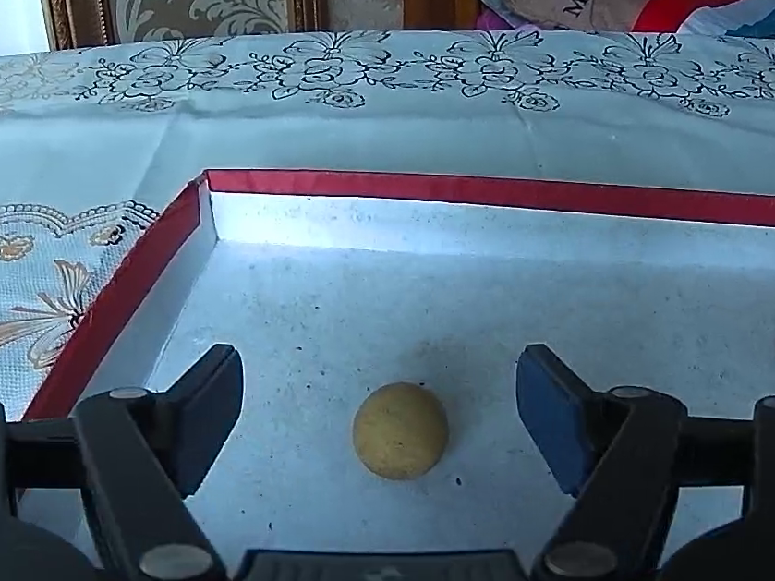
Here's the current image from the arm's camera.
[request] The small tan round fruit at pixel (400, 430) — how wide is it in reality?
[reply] Approximately 27mm
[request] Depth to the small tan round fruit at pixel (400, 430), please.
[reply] Approximately 186mm
